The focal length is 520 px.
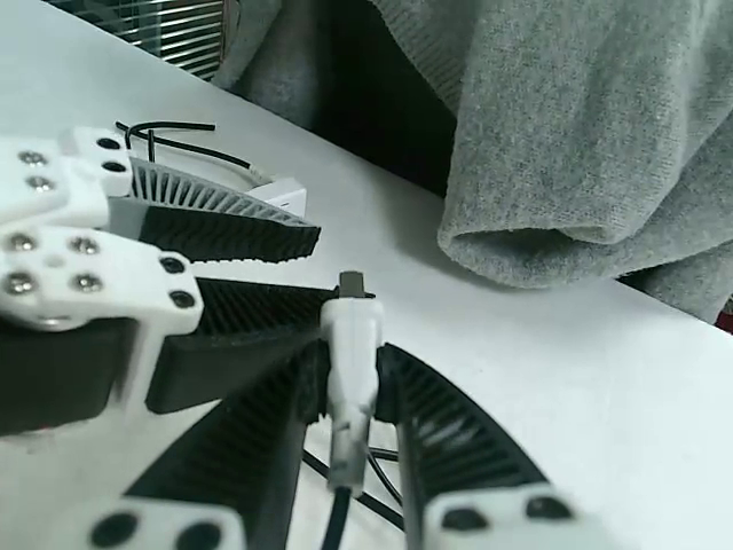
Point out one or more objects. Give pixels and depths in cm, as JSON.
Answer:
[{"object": "white two-prong plug", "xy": [349, 332], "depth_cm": 12.6}]

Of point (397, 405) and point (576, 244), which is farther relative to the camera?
point (576, 244)

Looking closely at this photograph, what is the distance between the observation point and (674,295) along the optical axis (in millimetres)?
453

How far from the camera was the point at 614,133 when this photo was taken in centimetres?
30.1

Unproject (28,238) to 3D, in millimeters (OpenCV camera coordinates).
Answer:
(-61, -6, 97)

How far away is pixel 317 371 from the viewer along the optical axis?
4.71 inches

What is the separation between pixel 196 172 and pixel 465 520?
0.412 m

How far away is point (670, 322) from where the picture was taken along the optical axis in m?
0.446

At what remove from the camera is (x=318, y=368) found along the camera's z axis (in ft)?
0.395

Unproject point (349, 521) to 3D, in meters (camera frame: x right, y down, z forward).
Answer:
(-0.005, 0.124, 0.257)

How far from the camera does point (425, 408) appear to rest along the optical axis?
10.8 cm

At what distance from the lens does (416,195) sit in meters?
0.504

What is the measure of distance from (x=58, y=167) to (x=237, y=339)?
5.3 centimetres

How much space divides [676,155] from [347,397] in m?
0.272

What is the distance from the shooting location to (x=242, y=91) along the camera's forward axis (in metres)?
0.522

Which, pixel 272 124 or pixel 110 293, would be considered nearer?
pixel 110 293

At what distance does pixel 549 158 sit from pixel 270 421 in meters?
0.273

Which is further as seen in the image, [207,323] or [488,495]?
[207,323]
